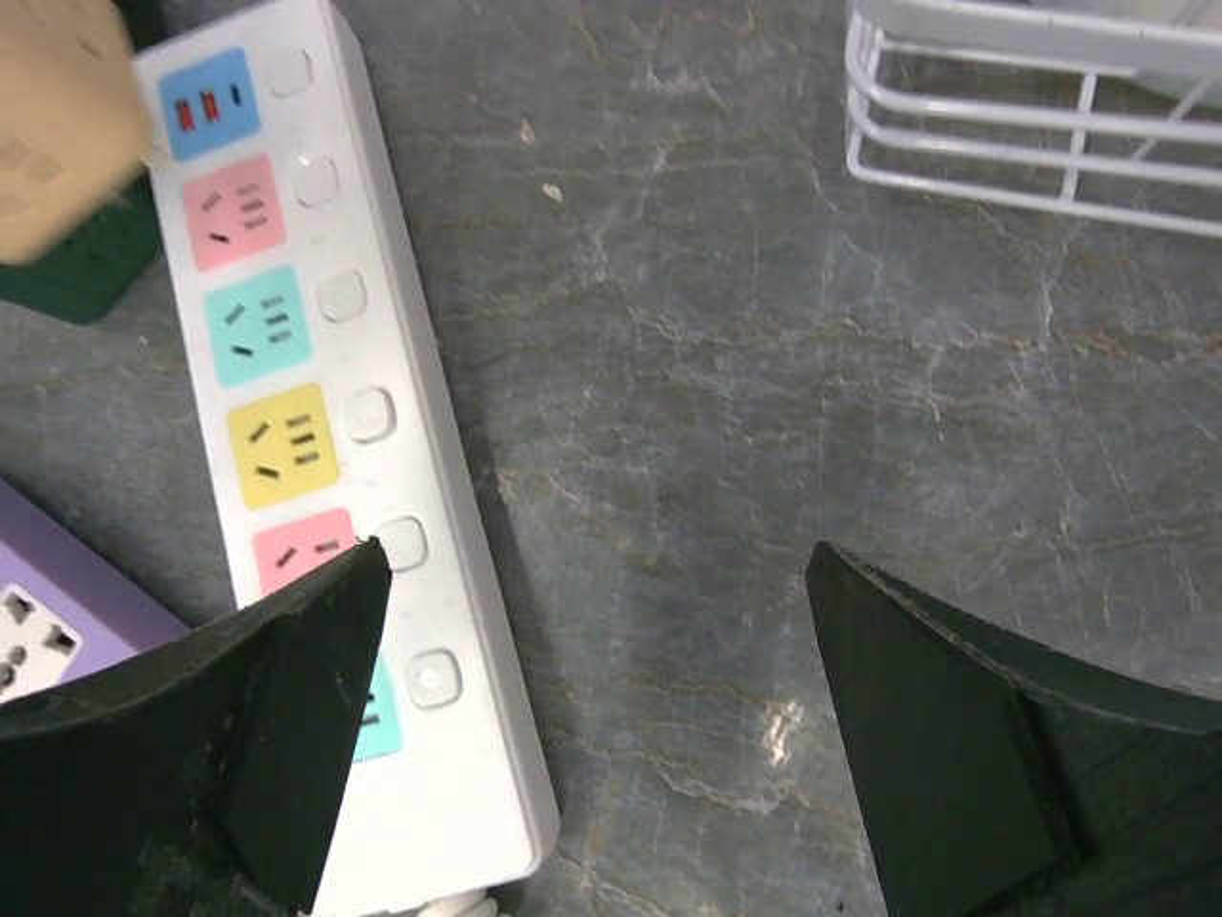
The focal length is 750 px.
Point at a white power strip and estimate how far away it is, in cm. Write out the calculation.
Location: (333, 447)
Edges: (215, 486), (454, 427)
Apparent size = √((454 - 215)² + (486 - 427)²) = 246 px
Physical size ≈ 8.0 cm
Depth = focal length · physical size / apparent size = 750 · 8.0 / 246 = 24.4 cm
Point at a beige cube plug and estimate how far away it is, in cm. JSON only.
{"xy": [73, 123], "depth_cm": 15.9}
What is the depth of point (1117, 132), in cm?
21.2
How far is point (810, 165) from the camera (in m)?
0.253
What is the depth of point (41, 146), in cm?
15.9
